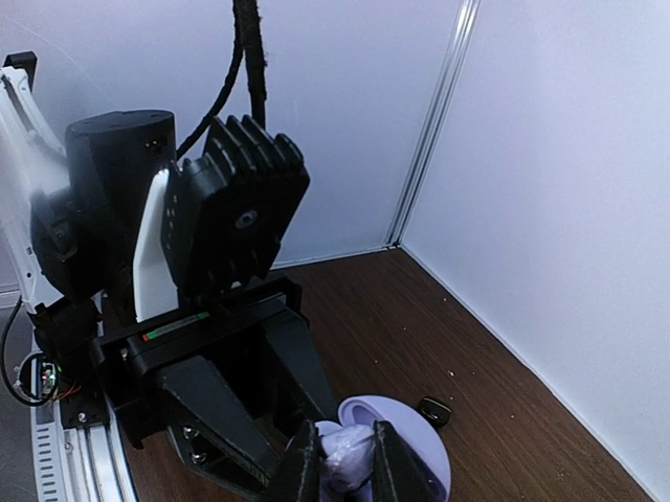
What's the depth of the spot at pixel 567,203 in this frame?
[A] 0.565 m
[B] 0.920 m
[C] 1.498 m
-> A
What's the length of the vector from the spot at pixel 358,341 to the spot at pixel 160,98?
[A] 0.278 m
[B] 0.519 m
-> B
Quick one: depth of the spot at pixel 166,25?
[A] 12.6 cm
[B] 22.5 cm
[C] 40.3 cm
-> C
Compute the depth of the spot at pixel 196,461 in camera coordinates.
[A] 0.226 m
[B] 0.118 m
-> B
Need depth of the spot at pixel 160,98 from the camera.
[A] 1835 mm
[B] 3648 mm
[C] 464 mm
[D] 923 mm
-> C
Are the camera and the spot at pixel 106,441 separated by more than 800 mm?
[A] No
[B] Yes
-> A
